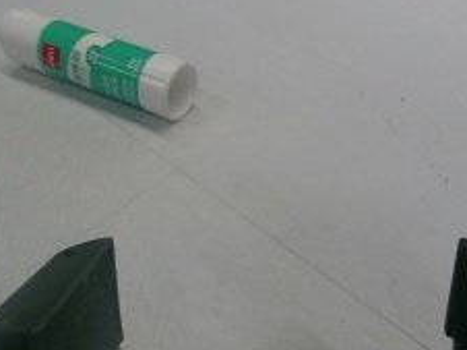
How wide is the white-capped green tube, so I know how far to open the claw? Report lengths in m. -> approx. 0.023 meters
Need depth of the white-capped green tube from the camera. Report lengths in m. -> approx. 0.184 meters
